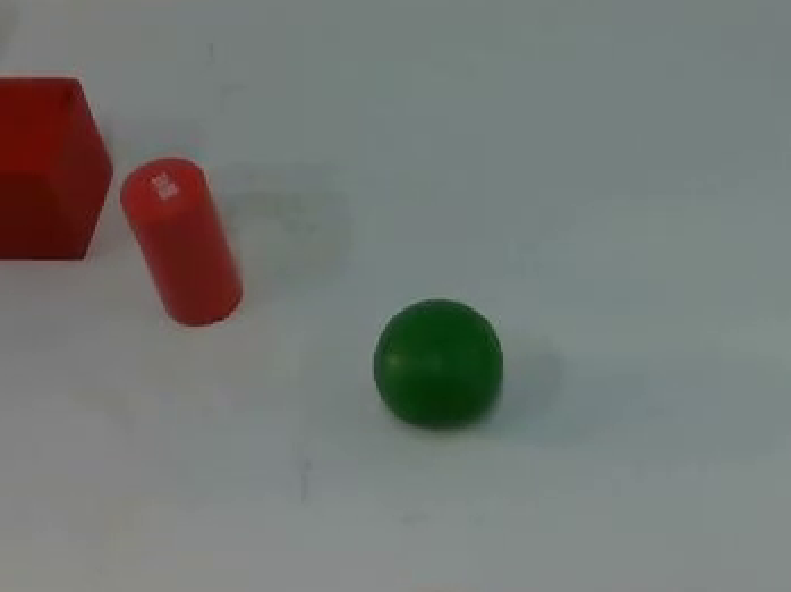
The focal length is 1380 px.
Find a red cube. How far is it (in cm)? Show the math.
Position in the image: (12, 166)
Opposite edges: (14, 80), (14, 257)
Span in the image = 257 − 80 = 177 px
True span ≈ 6.5 cm
Distance = focal length × true span ÷ span in the image = 1380 × 6.5 ÷ 177 = 50.7 cm
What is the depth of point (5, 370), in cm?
49.1
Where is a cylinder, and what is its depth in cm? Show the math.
Position in the image: (168, 205)
Opposite edges: (144, 255), (221, 228)
Span in the image = √((221 − 144)² + (255 − 228)²) = 82 px
True span ≈ 2.7 cm
Distance = focal length × true span ÷ span in the image = 1380 × 2.7 ÷ 82 = 45.4 cm
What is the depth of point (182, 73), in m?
0.590
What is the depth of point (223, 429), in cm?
47.1
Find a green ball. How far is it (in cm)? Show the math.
Position in the image: (436, 357)
Opposite edges: (375, 364), (502, 364)
Span in the image = 502 − 375 = 127 px
True span ≈ 4.2 cm
Distance = focal length × true span ÷ span in the image = 1380 × 4.2 ÷ 127 = 45.6 cm
